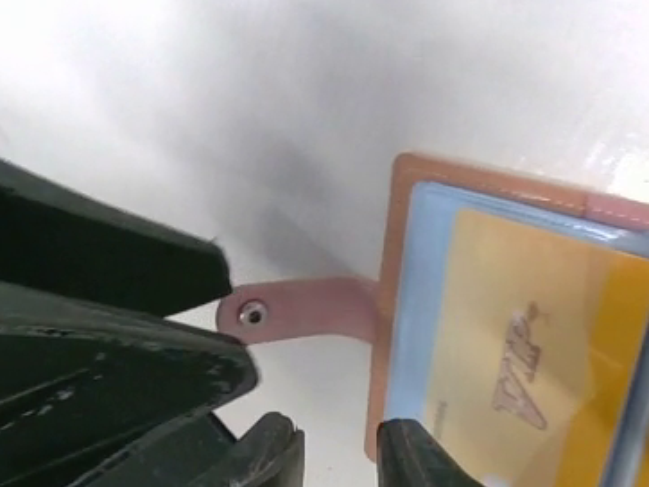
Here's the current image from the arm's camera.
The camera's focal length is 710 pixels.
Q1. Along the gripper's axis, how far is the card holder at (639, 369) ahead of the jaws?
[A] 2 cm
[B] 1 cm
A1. A

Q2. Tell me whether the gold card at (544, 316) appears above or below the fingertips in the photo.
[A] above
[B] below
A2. A

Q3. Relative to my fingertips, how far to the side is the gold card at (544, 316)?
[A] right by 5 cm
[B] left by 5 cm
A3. A

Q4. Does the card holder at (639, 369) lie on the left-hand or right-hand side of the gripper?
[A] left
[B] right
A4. B

